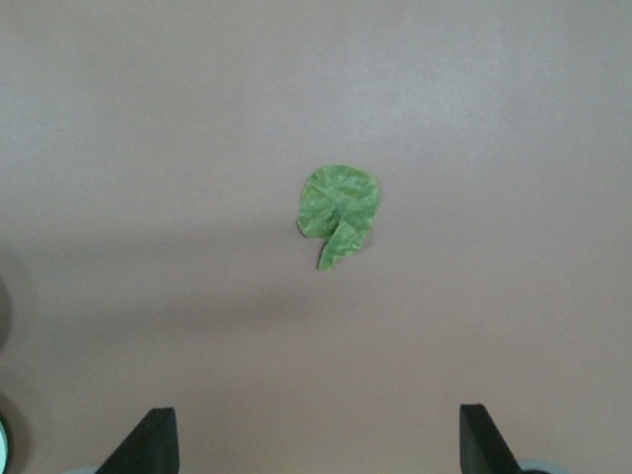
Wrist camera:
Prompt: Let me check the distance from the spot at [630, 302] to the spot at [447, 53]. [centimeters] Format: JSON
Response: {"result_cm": 42.7}

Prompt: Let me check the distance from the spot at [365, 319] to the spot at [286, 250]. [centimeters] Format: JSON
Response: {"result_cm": 14.7}

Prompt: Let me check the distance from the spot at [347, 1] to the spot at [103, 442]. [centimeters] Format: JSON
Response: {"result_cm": 70.0}

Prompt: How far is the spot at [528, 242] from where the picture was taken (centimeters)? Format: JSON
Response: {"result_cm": 63.5}

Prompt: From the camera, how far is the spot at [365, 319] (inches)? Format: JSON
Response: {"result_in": 26.3}

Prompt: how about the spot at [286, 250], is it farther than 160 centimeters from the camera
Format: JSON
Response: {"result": false}

